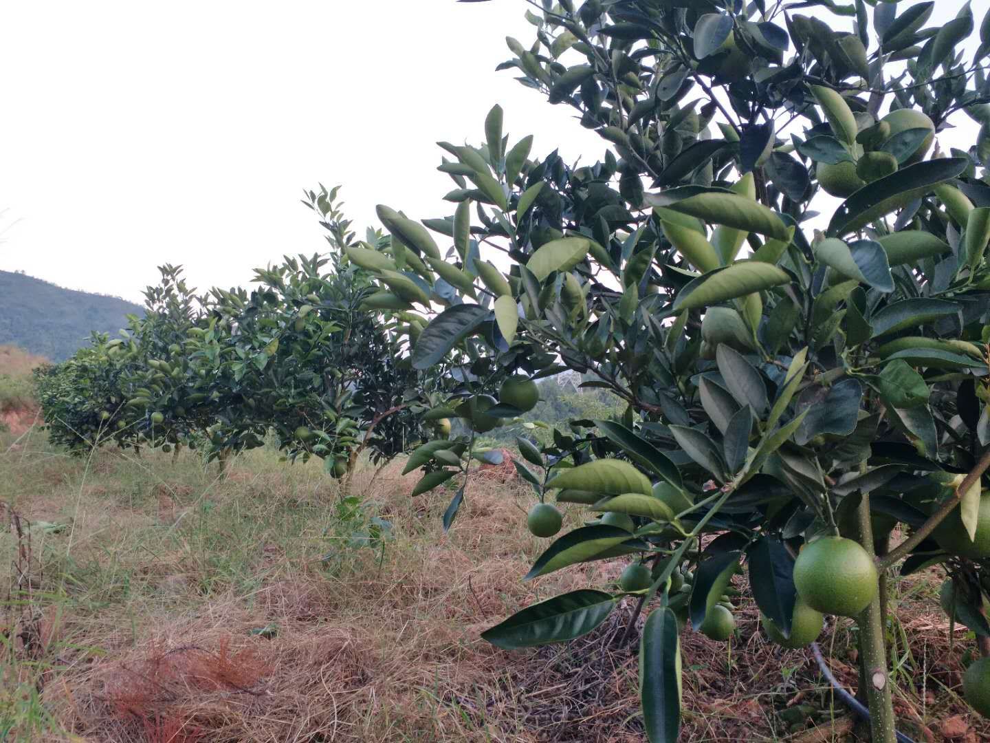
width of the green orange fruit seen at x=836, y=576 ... 2.7 in
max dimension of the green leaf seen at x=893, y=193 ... 4.5 in
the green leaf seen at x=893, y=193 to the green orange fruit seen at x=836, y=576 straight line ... 11.6 in
